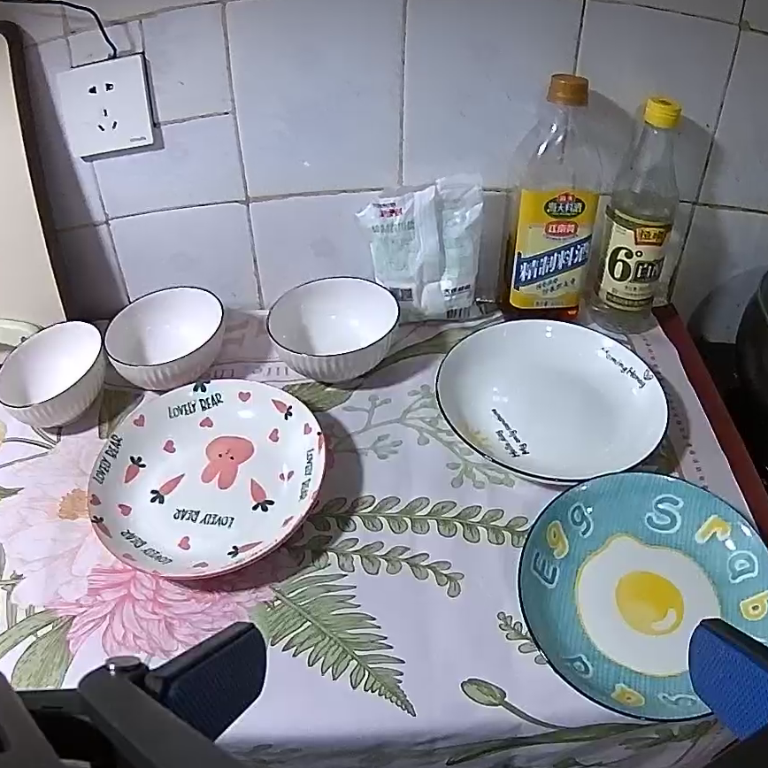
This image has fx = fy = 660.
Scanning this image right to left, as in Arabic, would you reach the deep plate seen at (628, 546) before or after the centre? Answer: before
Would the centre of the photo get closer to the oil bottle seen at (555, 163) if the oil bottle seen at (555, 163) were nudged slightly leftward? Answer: yes
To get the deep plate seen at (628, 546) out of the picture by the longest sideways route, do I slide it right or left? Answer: left
